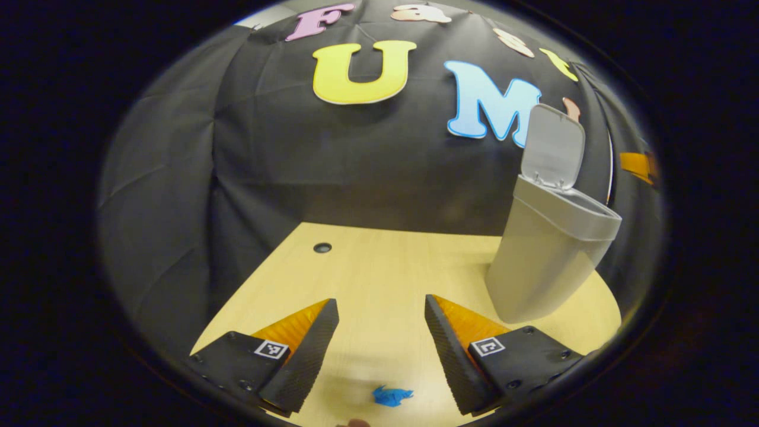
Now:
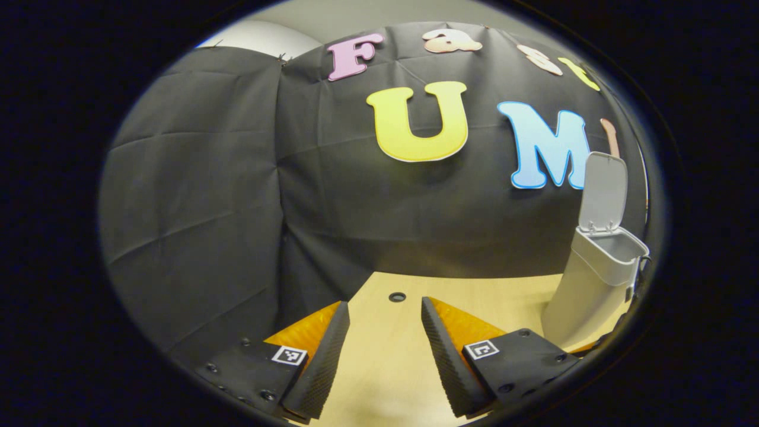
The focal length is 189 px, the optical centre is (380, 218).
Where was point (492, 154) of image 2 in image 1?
[431, 104]
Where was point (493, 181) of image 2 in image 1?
[430, 129]
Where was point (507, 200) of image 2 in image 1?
[443, 147]
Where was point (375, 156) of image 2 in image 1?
[309, 102]
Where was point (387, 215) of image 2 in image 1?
[313, 159]
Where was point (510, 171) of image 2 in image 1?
[448, 119]
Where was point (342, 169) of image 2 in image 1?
[274, 115]
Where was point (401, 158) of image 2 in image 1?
[332, 100]
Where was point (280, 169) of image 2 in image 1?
[216, 121]
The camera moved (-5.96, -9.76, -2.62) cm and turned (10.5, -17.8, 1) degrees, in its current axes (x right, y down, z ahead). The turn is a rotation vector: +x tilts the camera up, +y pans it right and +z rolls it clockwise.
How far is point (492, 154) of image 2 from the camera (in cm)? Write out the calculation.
Same point in image 1: (431, 104)
Lens distortion: too large to triangulate
Depth by eye ≈ 51.0 cm
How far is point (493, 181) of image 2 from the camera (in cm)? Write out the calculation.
Same point in image 1: (430, 129)
Lens distortion: too large to triangulate
Depth by eye ≈ 52.7 cm
